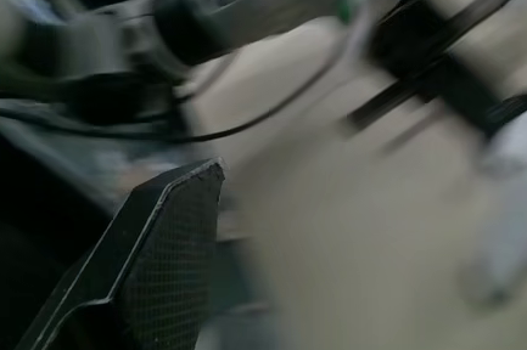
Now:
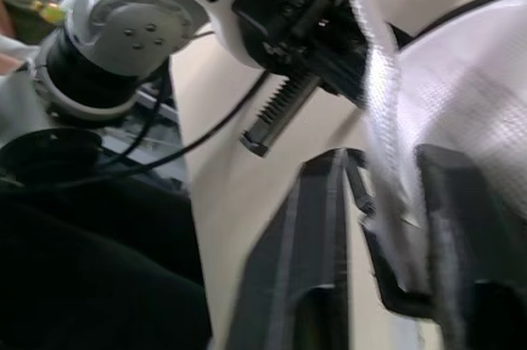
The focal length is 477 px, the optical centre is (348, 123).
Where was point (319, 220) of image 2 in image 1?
on the gripper
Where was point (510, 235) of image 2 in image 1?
on the gripper
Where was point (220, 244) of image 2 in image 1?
[241, 232]
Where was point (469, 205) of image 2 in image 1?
on the gripper
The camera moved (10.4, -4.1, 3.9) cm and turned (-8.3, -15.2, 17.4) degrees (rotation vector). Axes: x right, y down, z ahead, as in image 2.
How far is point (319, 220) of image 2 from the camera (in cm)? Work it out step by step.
In image 1: it moves with the camera, so can't triangulate
Estimated depth ≈ 7.3 cm
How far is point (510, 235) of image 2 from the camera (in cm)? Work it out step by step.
In image 1: it moves with the camera, so can't triangulate
Estimated depth ≈ 6.7 cm
